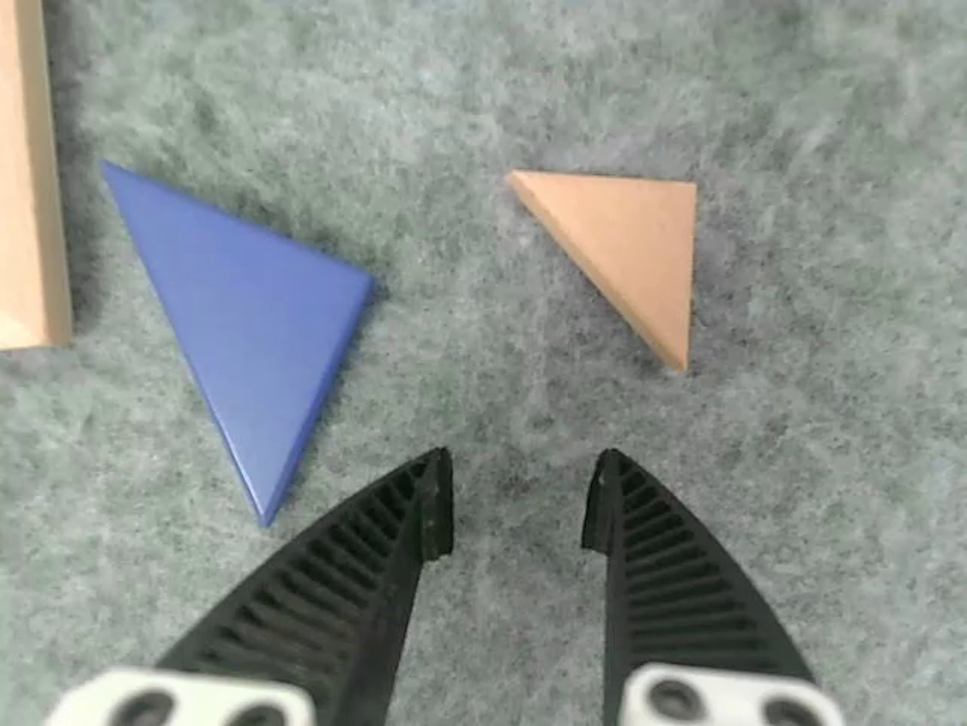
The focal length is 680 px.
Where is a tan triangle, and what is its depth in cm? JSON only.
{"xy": [629, 251], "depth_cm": 12.2}
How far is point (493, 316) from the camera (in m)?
0.129
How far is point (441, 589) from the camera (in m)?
0.131
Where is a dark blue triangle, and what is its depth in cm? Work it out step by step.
Pixel: (242, 312)
Edges: (180, 345), (350, 266)
Size in the image = √((350 - 180)² + (345 - 266)²) = 187 px
Actual size ≈ 3.1 cm
Depth = focal length · actual size / size in the image = 680 · 3.1 / 187 = 11.3 cm
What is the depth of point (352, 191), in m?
0.125
